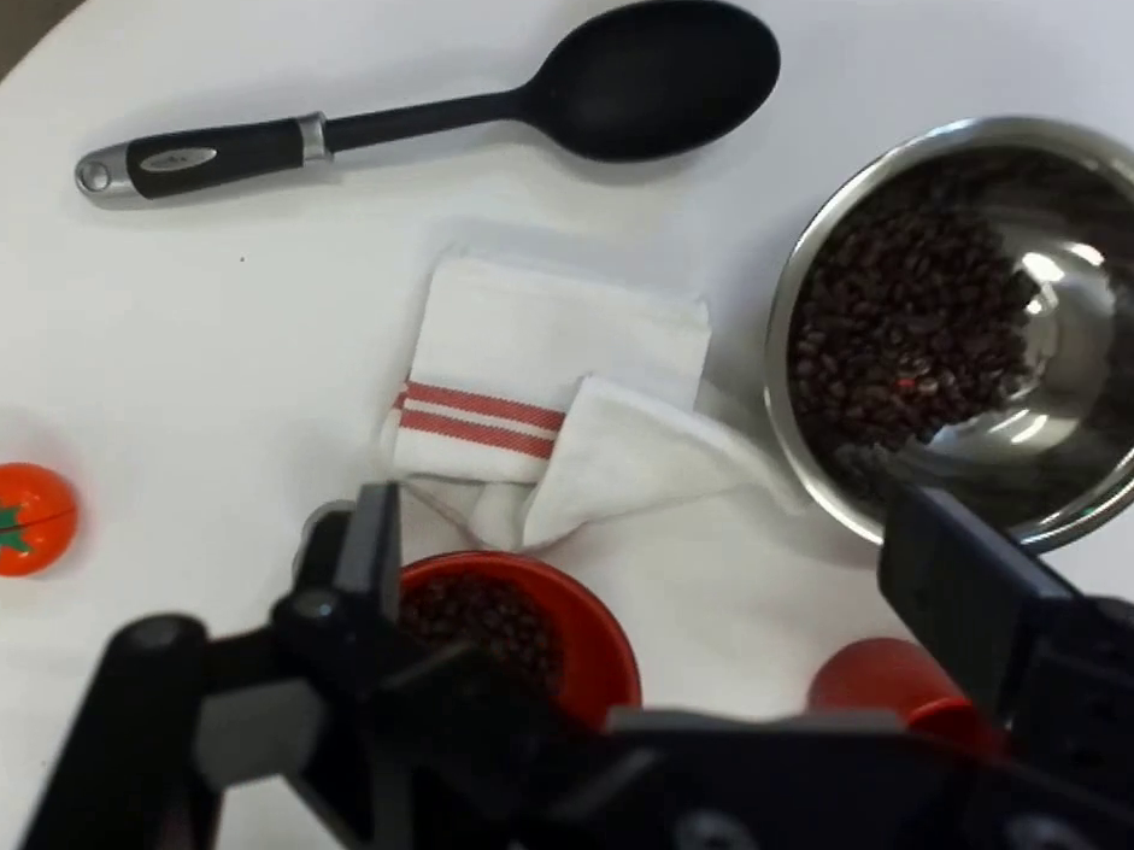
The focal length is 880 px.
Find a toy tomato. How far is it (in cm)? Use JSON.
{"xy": [13, 510], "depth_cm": 44.9}
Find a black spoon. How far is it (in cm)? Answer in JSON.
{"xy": [656, 76], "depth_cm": 41.7}
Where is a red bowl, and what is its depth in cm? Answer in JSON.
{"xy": [601, 683], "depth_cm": 46.9}
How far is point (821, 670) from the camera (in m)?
0.494
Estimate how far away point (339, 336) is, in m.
0.468
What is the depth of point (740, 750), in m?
0.094
